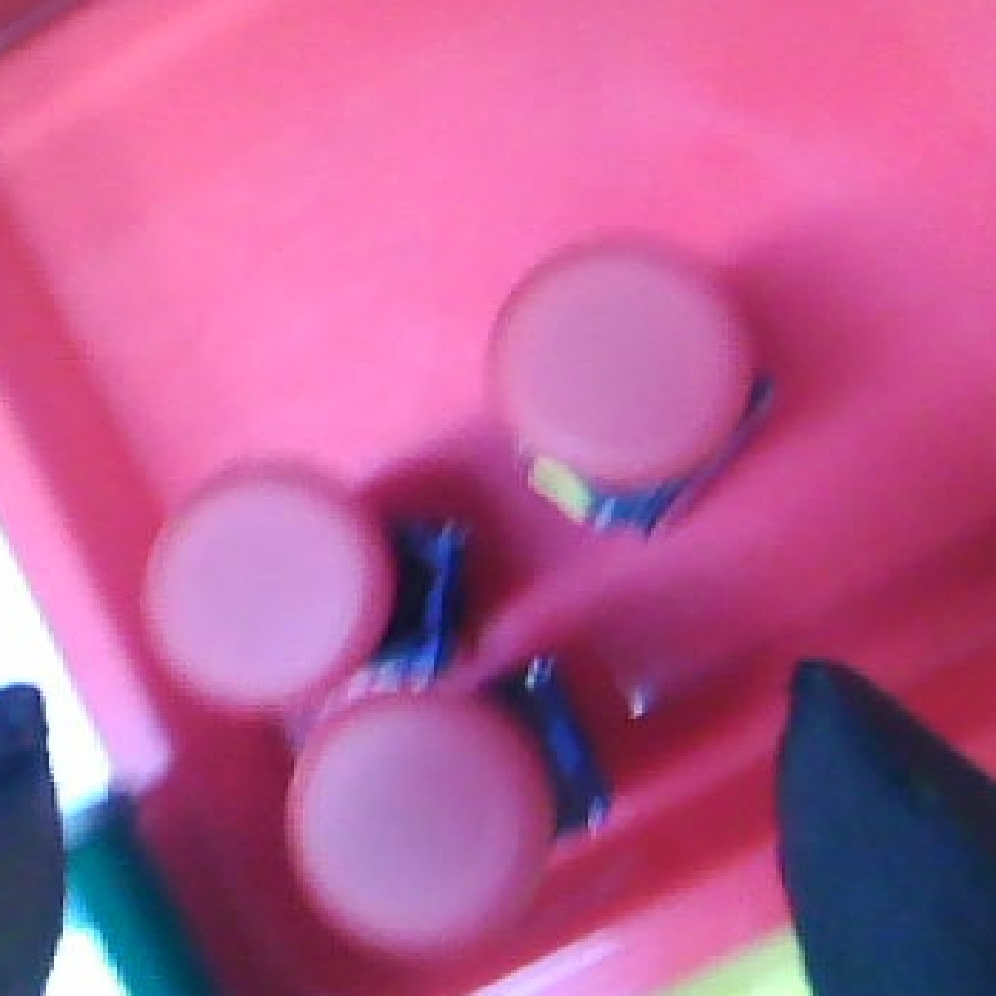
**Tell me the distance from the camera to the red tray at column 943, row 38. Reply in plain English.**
It's 10.6 inches away.

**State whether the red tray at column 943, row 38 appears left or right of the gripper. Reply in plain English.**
Right.

